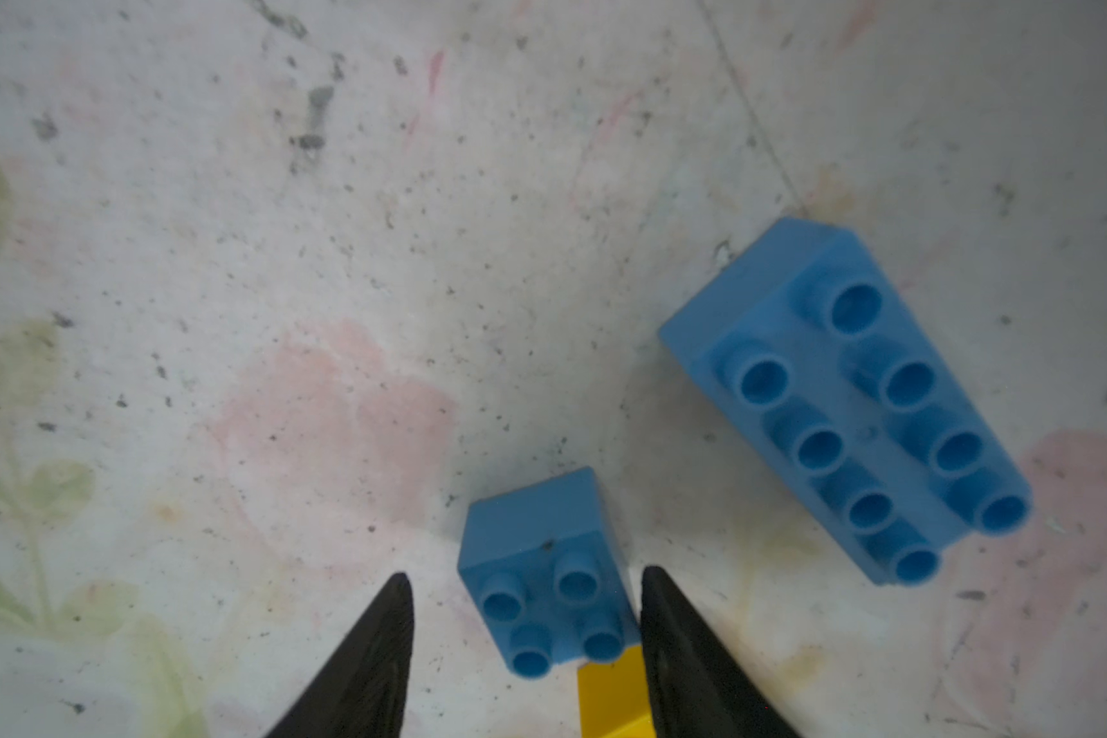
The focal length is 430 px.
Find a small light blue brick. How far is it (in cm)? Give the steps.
Location: (545, 575)
Opposite edges: (473, 600), (615, 560)
Apparent size = sqrt((615 - 473)^2 + (600 - 560)^2) = 148 px
Physical size ≈ 3.0 cm
Distance = focal length * physical size / apparent size = 430 * 3.0 / 148 = 8.7 cm
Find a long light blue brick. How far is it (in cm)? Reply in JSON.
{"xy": [847, 401], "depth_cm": 7.7}
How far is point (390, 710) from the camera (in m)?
0.081
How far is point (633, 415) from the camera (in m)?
0.099
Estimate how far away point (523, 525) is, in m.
0.093
